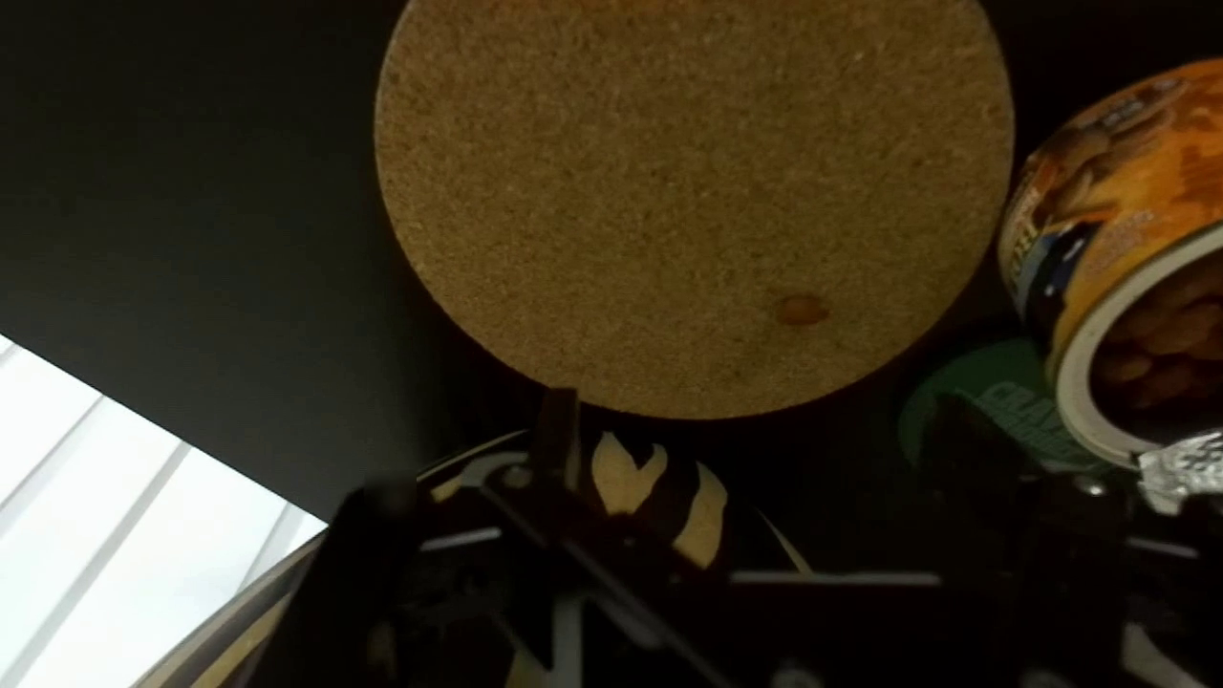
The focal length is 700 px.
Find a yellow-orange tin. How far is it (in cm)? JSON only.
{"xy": [1126, 210], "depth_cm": 15.0}
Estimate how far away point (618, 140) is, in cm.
19.1
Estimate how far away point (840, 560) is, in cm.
33.8
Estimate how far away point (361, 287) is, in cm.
25.2
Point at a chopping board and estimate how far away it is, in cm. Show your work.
Location: (688, 182)
Endpoints: (387, 210), (999, 210)
Apparent size = 999 - 387 = 612 px
Real size ≈ 17.8 cm
Distance = focal length × real size / apparent size = 700 × 17.8 / 612 = 20.4 cm
